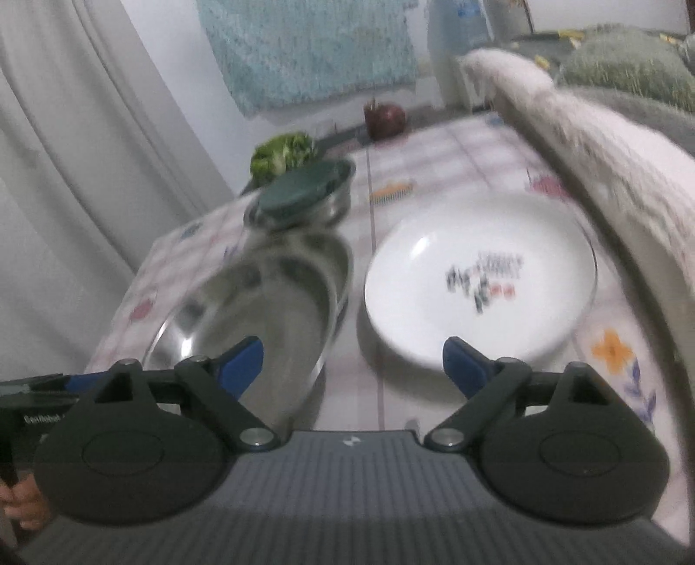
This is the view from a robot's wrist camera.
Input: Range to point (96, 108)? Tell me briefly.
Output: Maybe 113.9 cm.
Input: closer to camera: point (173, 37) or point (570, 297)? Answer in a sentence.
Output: Pretty sure it's point (570, 297).
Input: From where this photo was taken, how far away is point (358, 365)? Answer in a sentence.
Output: It's roughly 24.5 cm from the lens.
